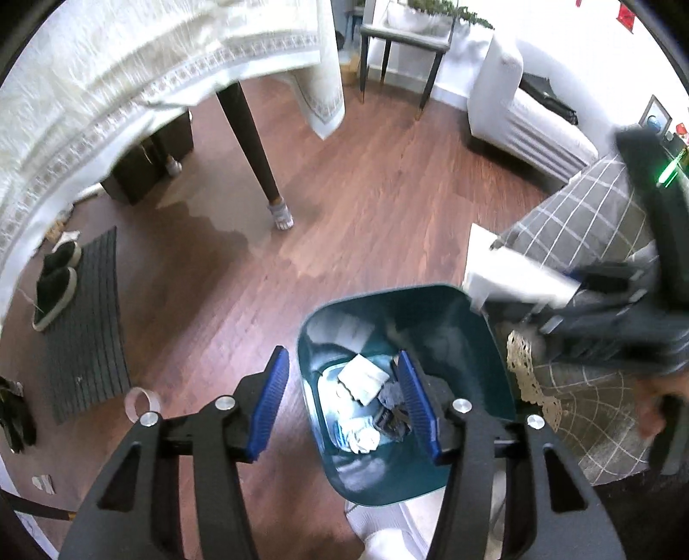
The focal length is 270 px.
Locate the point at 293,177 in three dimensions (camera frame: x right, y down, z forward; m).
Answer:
(-0.160, -0.325, 0.789)

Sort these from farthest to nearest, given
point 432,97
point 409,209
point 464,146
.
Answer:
point 432,97 > point 464,146 > point 409,209

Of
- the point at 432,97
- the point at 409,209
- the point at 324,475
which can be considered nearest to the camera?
the point at 324,475

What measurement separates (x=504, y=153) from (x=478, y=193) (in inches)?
19.67

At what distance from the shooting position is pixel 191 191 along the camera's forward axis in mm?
735

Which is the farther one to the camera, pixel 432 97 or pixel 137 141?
pixel 432 97

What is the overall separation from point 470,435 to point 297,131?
1109 mm

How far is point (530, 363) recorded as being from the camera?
23.6 cm

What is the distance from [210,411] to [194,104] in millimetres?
283

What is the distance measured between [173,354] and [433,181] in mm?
937

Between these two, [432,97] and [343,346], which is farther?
[432,97]

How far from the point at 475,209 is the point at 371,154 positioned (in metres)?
0.418

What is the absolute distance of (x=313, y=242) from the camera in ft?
2.198

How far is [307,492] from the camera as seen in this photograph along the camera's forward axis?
15.27 inches

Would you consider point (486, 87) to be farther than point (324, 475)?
Yes

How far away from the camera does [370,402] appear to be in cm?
47.0

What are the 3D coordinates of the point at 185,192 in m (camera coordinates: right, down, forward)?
(-0.525, -0.294, 0.732)

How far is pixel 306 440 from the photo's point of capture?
0.444 m

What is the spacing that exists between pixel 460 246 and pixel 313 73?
594mm

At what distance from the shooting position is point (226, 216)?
2.261 feet

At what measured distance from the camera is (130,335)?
19.42 inches

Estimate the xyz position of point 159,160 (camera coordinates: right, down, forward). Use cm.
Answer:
(-64.4, -42.3, 69.3)

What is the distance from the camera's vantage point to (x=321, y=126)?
16.01 inches
